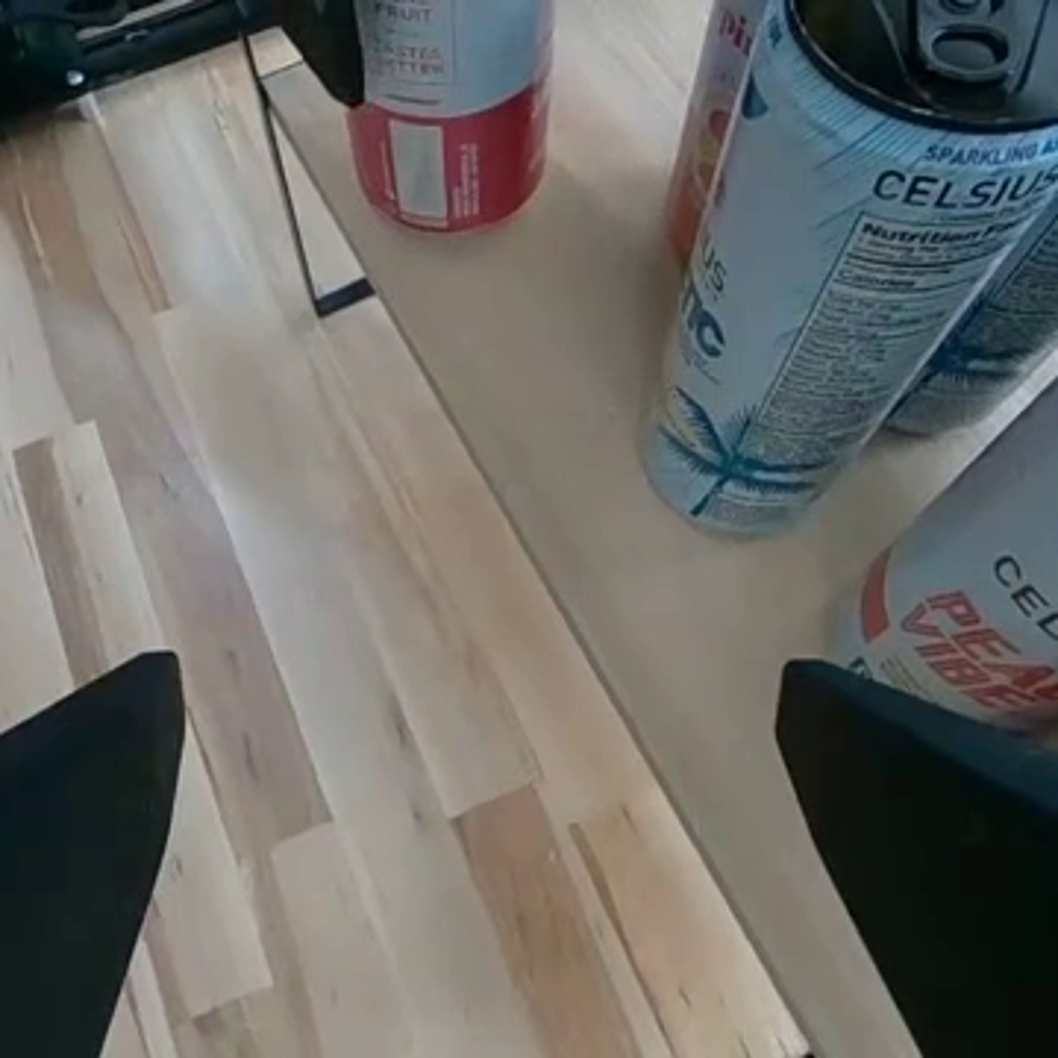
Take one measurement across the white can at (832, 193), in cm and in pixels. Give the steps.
Actual span ~ 5.4 cm
Edges: (737, 121), (969, 297)
Apparent span = sqrt((969 - 737)**2 + (297 - 121)**2) = 291 px
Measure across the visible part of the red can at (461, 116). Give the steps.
Actual span ~ 5.8 cm
Edges: (351, 116), (545, 116)
Apparent span = 545 - 351 = 194 px
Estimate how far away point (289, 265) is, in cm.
51.4
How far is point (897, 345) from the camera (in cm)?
18.7
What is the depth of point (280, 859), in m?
0.395
